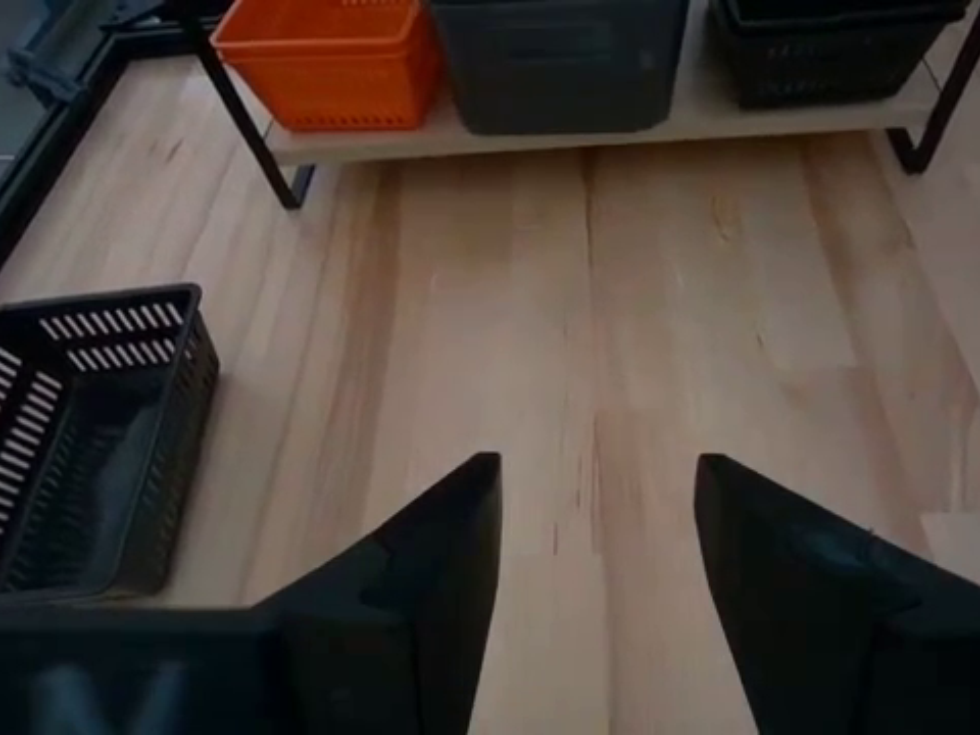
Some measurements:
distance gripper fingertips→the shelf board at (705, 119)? Something like 0.331 metres.
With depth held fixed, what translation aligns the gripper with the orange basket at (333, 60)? Go 0.128 metres left and 0.094 metres up.
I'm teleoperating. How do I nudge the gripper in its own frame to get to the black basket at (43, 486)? In the end effector's own frame, reaching the black basket at (43, 486) takes a move of 0.272 metres left, 0.114 metres down and 0.201 metres forward.
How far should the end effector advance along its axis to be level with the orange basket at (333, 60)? I'd say 0.295 metres.
